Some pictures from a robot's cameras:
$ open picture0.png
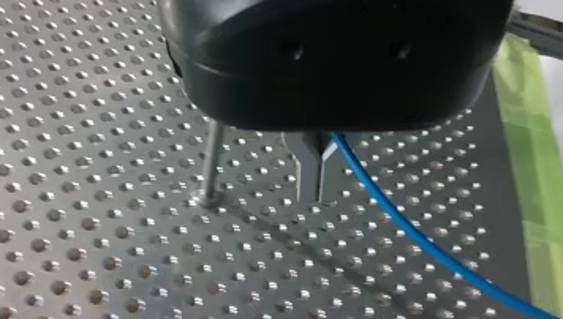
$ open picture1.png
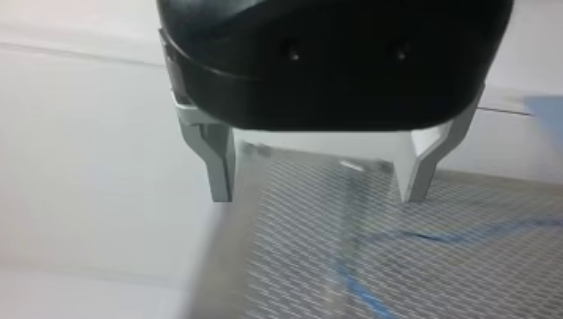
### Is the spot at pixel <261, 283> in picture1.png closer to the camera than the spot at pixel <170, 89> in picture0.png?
nope

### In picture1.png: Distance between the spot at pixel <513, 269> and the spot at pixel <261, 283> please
approximately 298 millimetres

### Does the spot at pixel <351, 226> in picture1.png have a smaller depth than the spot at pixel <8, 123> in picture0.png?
nope

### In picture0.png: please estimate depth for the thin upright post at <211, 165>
approximately 279 millimetres

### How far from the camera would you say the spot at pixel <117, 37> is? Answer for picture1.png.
approximately 1474 millimetres

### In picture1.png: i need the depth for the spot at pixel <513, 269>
approximately 554 millimetres

